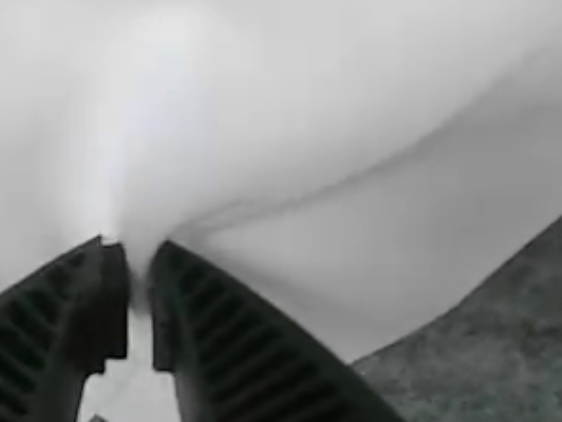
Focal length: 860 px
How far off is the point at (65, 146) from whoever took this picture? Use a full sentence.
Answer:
The point at (65, 146) sits 4.7 inches from the camera.
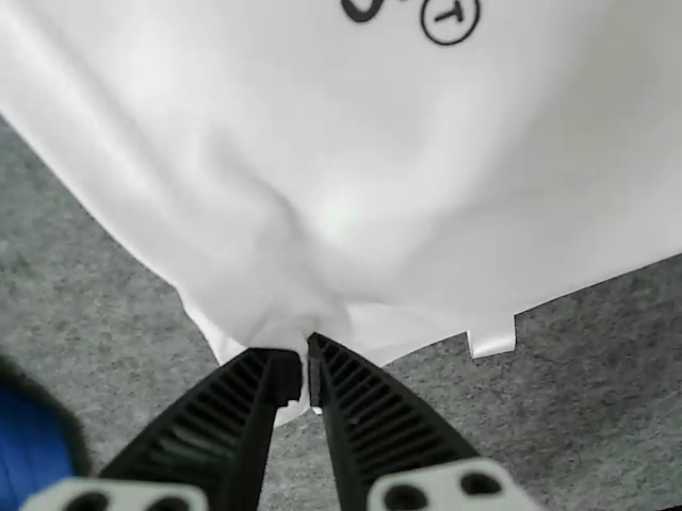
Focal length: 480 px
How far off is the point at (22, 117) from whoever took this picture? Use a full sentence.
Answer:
The point at (22, 117) sits 3.9 inches from the camera.
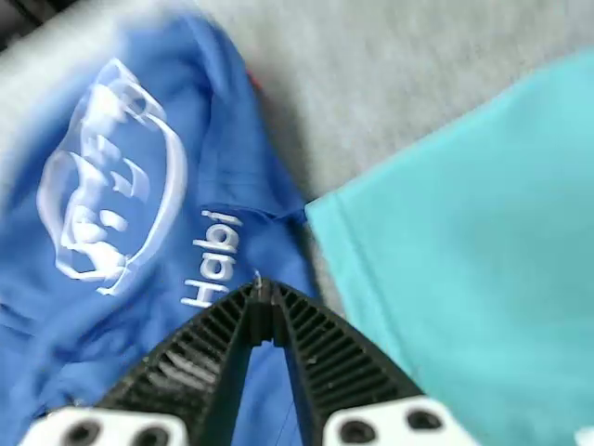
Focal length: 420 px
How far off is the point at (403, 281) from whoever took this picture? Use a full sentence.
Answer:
The point at (403, 281) sits 8.1 inches from the camera.
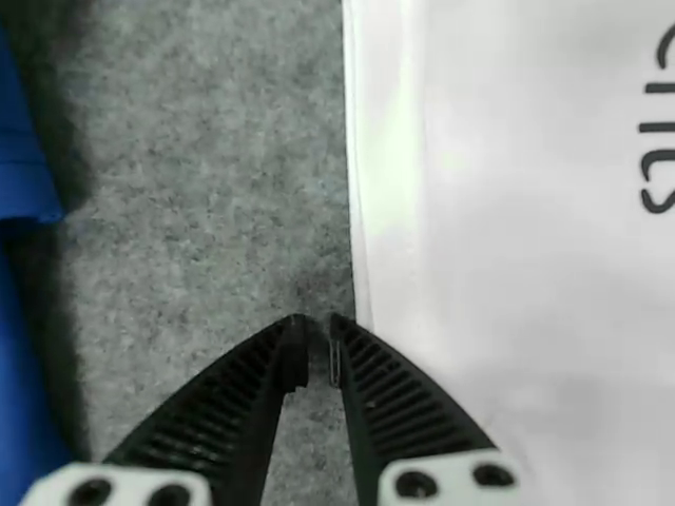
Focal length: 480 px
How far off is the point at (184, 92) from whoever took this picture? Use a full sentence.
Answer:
The point at (184, 92) sits 4.4 inches from the camera.
